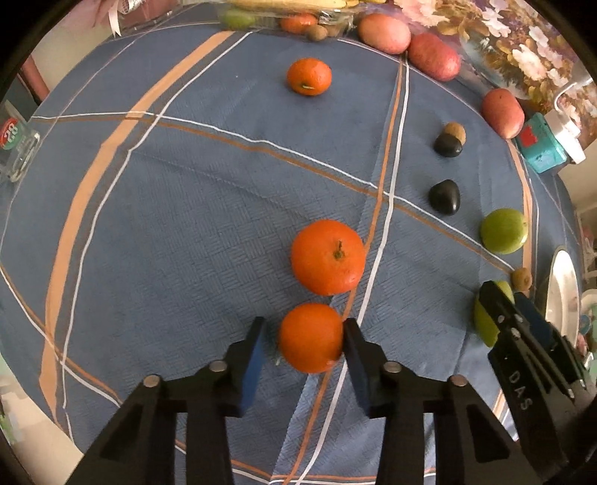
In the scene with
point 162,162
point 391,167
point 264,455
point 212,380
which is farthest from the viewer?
point 391,167

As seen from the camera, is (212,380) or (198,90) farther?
(198,90)

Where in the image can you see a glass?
(19, 149)

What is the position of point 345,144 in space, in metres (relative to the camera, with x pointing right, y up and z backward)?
(0.033, 0.088, -0.154)

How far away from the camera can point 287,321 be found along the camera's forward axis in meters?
0.109

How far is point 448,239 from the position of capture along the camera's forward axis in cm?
15.4

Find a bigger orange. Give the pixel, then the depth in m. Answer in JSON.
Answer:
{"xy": [327, 257], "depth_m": 0.107}

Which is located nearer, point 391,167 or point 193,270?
point 193,270

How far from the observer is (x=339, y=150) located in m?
0.152

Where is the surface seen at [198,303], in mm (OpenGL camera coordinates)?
(-59, -24, -121)

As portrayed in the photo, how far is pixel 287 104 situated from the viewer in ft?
0.505

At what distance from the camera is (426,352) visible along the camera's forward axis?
0.136 metres

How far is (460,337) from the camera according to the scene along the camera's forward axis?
0.466ft

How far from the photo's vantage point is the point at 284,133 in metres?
0.148

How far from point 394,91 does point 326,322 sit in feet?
0.769

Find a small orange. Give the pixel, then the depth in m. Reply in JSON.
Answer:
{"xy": [310, 337], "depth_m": 0.102}

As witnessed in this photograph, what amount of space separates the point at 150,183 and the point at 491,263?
287mm

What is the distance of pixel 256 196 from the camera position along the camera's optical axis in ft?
0.449

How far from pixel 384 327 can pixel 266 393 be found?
3.27 inches

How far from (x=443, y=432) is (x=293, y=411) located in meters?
0.092
